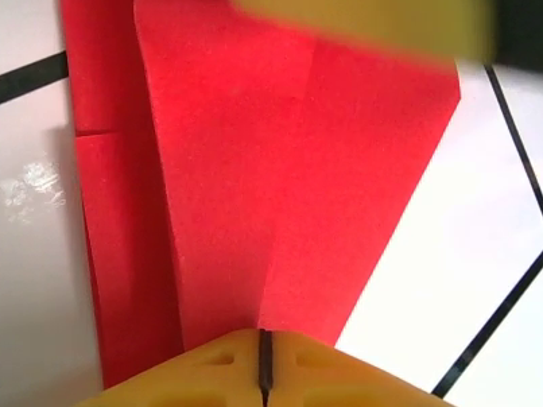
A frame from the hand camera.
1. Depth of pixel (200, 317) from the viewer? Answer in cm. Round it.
I'd say 9 cm.
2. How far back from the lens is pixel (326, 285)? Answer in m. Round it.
Maybe 0.11 m.
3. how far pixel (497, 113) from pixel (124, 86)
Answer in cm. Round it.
roughly 11 cm
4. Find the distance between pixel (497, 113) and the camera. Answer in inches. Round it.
I'd estimate 6 in.
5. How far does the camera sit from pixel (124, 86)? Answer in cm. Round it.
The depth is 8 cm.
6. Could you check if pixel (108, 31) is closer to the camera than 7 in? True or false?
True.
